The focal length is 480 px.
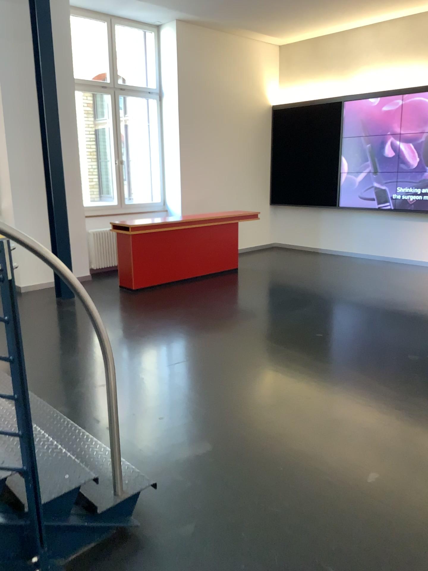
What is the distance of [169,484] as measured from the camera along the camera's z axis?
8.00 feet

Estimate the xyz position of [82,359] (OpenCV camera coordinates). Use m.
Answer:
(-1.15, 0.70, 4.18)

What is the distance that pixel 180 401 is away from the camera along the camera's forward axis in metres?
3.33

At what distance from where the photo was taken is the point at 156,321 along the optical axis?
4.90 m

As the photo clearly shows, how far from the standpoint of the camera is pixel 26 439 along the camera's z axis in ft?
5.33

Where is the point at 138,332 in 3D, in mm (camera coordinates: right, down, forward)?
(-725, 514, 4609)

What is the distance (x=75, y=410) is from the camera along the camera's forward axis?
3.06 metres

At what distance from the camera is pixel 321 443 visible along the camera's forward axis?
9.16 ft

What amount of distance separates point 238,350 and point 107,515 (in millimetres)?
2331

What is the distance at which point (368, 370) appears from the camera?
3818 mm

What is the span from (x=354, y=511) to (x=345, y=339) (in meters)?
2.38

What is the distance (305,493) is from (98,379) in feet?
6.40

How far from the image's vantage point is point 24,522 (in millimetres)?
1777

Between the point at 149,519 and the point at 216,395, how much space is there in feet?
4.25

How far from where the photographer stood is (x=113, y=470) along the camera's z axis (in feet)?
6.87

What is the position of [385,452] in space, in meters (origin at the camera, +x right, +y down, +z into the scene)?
(0.98, 0.98, 2.70)

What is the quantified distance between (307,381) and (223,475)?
133 centimetres
